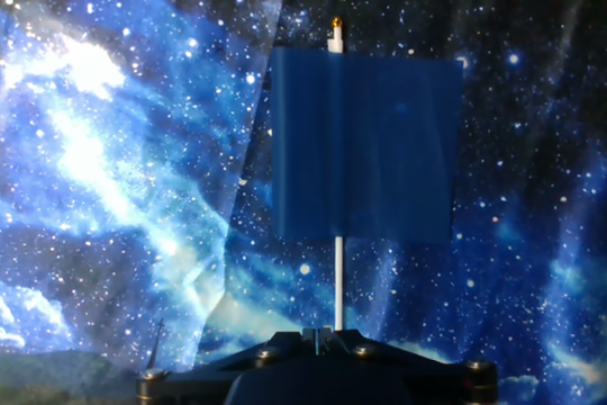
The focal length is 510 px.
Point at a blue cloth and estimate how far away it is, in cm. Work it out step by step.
Pixel: (365, 108)
Edges: (273, 142), (454, 149)
Size in the image = √((454 − 273)² + (149 − 142)²) = 181 px
Real size ≈ 13.7 cm
Distance = focal length × real size / size in the image = 510 × 13.7 / 181 = 38.6 cm
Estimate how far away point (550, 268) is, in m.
0.39
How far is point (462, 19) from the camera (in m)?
0.37
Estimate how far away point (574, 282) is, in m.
0.39
